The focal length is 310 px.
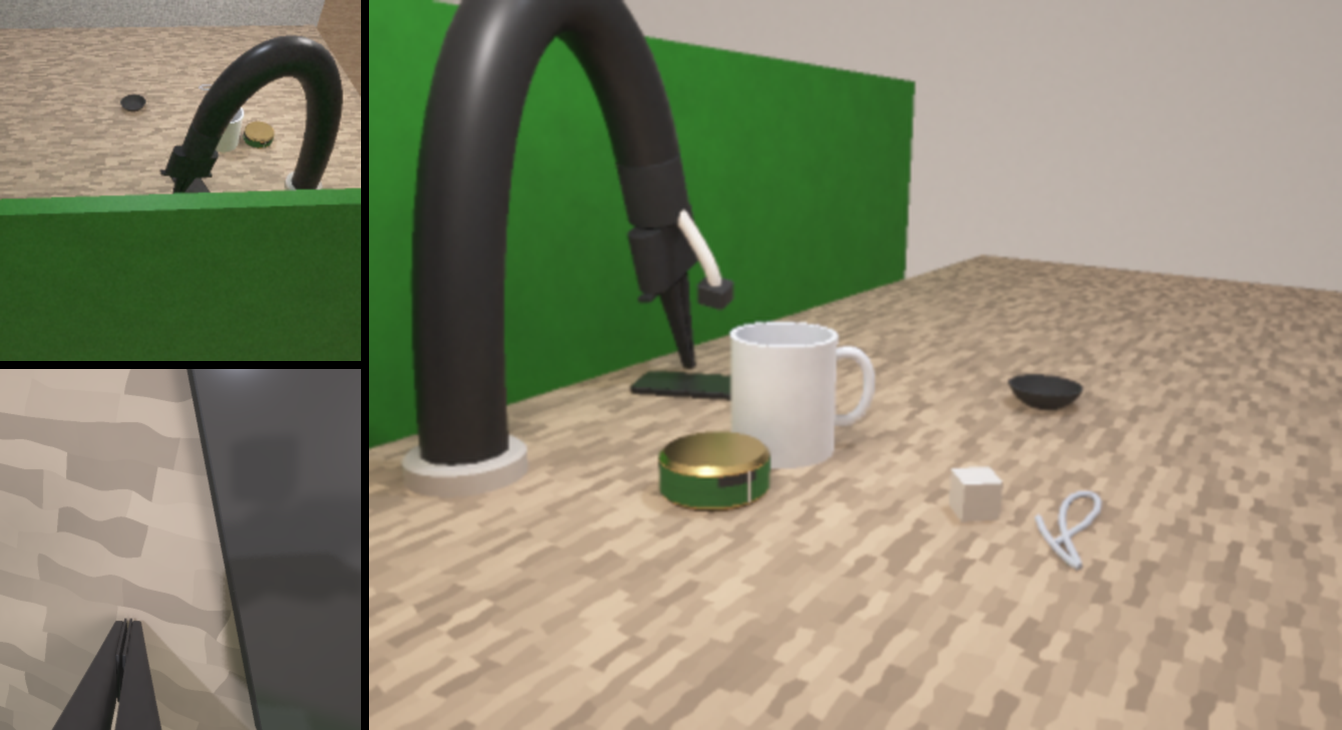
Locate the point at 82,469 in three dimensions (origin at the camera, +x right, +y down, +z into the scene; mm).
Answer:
(-31, -25, 96)

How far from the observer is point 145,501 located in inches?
3.70

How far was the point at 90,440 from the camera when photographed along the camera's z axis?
9.3 centimetres

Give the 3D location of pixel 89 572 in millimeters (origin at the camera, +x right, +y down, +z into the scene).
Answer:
(-31, 8, 104)

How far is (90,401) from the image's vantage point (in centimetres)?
9.1

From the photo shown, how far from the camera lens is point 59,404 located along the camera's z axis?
0.093m

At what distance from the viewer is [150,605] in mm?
102

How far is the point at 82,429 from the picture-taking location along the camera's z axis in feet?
0.306

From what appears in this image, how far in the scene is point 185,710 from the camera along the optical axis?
0.108 m

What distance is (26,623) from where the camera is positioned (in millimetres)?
115

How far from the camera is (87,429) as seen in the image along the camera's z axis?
0.305 ft

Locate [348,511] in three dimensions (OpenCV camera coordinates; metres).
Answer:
(0.038, -0.009, 0.075)
